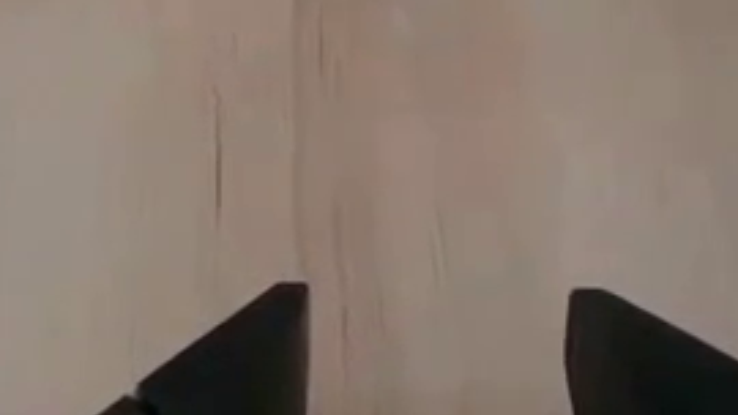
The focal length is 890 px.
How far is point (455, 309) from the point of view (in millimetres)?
143

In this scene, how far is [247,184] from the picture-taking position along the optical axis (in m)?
0.160

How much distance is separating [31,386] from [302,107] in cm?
6.8

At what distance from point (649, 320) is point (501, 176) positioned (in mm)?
61

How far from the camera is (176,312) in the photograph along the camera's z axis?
0.494 feet

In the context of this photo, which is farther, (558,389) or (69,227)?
(69,227)

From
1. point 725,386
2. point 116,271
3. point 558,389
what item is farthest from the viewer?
point 116,271

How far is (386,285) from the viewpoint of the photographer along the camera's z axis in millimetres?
147

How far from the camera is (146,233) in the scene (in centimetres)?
15.9

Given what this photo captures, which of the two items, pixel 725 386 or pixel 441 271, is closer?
pixel 725 386

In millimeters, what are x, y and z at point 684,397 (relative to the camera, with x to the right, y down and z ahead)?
(27, 16, 76)

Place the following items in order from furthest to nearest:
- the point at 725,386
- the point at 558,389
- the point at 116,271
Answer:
the point at 116,271, the point at 558,389, the point at 725,386

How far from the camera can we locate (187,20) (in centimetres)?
18.1

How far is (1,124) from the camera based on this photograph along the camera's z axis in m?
0.177

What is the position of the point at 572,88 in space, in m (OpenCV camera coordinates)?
(0.036, -0.021, 0.158)

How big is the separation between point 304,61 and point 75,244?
5.5 centimetres

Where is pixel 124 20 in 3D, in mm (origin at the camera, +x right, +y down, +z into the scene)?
(-51, -39, 184)

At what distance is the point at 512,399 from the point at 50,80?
0.112 m

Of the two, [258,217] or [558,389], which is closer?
[558,389]

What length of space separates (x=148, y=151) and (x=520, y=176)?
7.0 cm

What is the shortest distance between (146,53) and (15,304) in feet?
0.184

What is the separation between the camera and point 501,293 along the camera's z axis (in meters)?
0.142

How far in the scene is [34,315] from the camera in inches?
6.10
